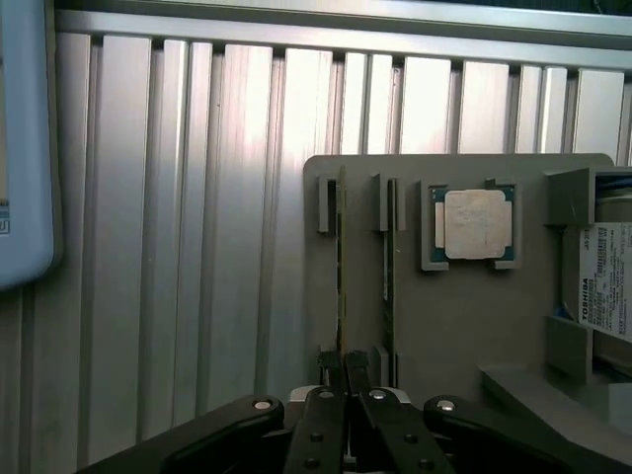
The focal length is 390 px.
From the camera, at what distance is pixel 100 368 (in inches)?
10.25

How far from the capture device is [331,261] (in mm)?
254

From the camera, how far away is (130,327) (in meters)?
0.260

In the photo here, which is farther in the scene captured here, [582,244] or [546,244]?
[546,244]

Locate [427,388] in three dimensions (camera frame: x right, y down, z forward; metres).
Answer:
(0.075, 0.098, 0.258)

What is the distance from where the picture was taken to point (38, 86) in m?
0.225

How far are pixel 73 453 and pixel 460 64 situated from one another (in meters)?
0.374

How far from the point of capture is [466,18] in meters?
0.258

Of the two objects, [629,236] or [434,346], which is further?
[434,346]

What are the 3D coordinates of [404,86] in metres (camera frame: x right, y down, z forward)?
(0.060, -0.104, 0.260)

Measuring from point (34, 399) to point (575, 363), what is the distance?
35.0 cm

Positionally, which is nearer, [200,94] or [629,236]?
[629,236]

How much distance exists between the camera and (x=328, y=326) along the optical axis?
255 mm

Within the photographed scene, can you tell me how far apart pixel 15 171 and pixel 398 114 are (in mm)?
237

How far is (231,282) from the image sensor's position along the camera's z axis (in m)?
0.261

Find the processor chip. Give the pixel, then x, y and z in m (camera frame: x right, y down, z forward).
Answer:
[474,223], at (0.100, -0.011, 0.242)

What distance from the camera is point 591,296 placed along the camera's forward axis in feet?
0.739

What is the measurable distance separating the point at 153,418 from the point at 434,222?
22.8 centimetres
